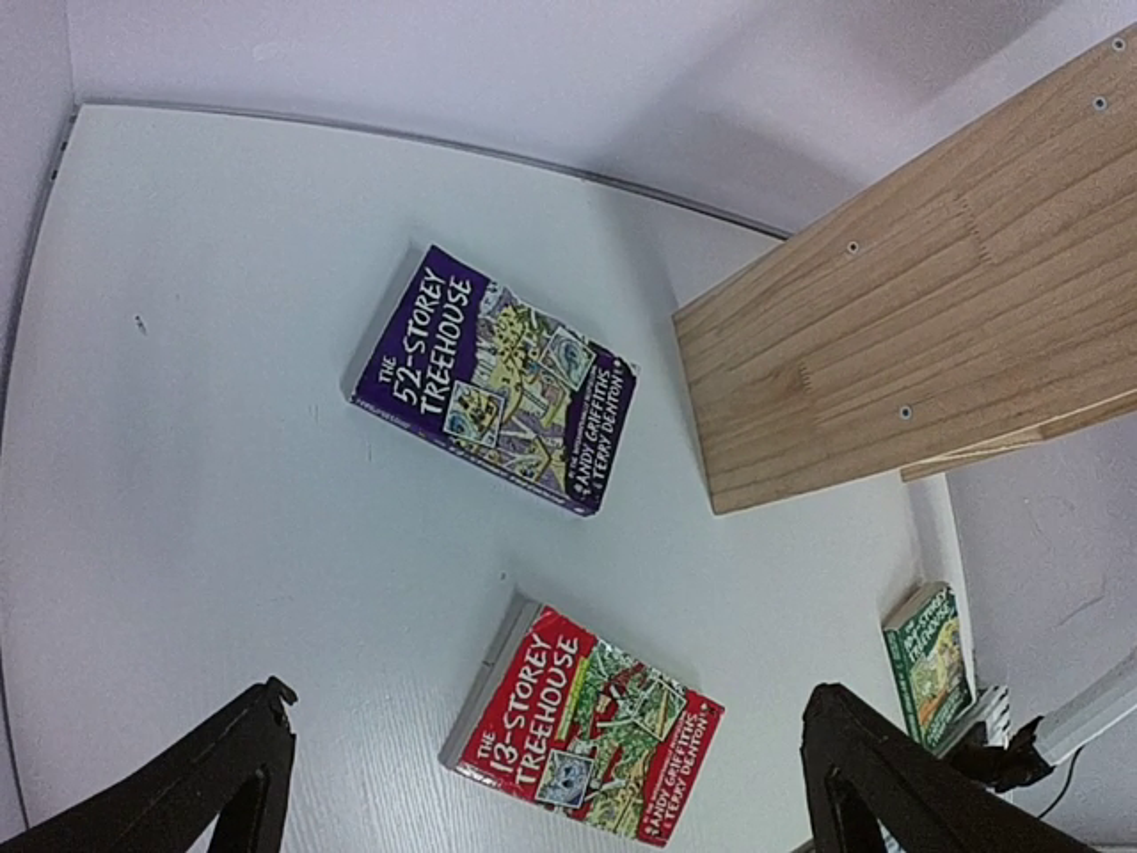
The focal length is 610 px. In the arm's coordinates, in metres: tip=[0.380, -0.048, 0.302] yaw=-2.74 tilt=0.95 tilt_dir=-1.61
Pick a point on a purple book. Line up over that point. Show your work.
Purple book: pixel (475, 372)
Where the gripper would land: (308, 656)
Gap right in the picture: about 0.092 m
Gap up in the picture: about 0.201 m
Picture right, in the arm's axes = (cos(yaw), sin(yaw)) = (cos(-2.74), sin(-2.74)) = (-0.920, -0.391)
Picture up, in the arm's axes = (-sin(yaw), cos(yaw)) = (0.391, -0.920)
Move = gap right * picture right + gap up * picture up = 0.092 * (-0.920, -0.391) + 0.201 * (0.391, -0.920) = (-0.006, -0.221) m
New position = tip + move = (0.380, -0.048) + (-0.006, -0.221) = (0.374, -0.269) m
Distance to move = sqrt((-0.006)^2 + (-0.221)^2) = 0.221 m
Already lined up (within 0.02 m)? 0.221 >= 0.02, so no
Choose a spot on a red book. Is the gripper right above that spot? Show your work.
Red book: pixel (571, 727)
Where the gripper would land: (308, 656)
Gap right in the picture: about 0.177 m
Gap up in the picture: about -0.044 m
Picture right, in the arm's axes = (cos(yaw), sin(yaw)) = (cos(-2.74), sin(-2.74)) = (-0.920, -0.391)
Picture up, in the arm's axes = (-sin(yaw), cos(yaw)) = (0.391, -0.920)
Move = gap right * picture right + gap up * picture up = 0.177 * (-0.920, -0.391) + (-0.044) * (0.391, -0.920) = (-0.180, -0.029) m
New position = tip + move = (0.380, -0.048) + (-0.180, -0.029) = (0.200, -0.077) m
Distance to move = sqrt((-0.180)^2 + (-0.029)^2) = 0.182 m
Lined up (within 0.02 m)? 0.182 >= 0.02, so no
